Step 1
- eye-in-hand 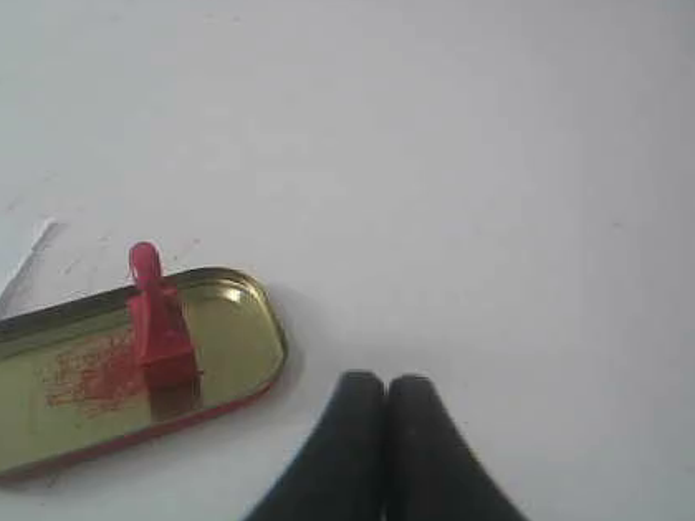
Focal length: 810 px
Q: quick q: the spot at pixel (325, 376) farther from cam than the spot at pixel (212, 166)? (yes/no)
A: no
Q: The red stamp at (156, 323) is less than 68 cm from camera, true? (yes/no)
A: yes
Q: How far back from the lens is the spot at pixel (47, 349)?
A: 36.9 cm
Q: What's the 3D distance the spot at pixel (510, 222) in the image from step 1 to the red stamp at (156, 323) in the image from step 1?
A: 18.5 cm
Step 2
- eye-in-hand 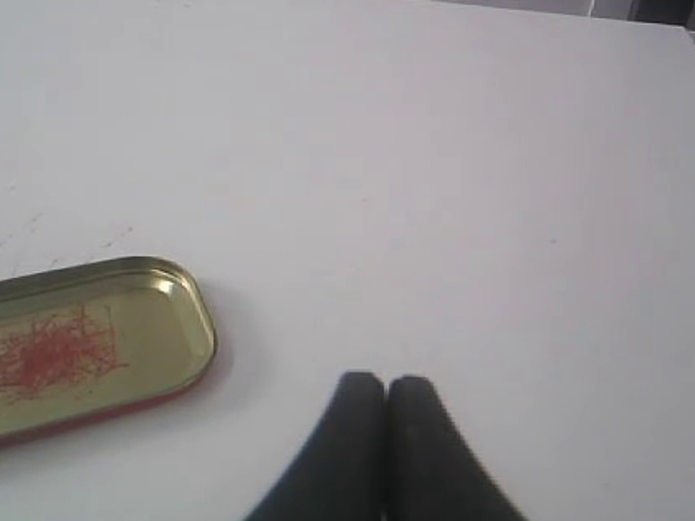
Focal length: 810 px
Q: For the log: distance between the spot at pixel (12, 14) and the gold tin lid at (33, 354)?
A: 35.3 cm
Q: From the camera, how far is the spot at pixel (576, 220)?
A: 44.3 cm
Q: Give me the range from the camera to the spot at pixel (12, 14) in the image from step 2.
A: 60.2 cm
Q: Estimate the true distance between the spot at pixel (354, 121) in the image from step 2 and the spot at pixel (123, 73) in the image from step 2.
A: 15.9 cm
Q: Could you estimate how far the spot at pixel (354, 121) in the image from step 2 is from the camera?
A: 51.3 cm
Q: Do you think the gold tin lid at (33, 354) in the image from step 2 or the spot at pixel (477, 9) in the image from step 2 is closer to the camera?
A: the gold tin lid at (33, 354) in the image from step 2
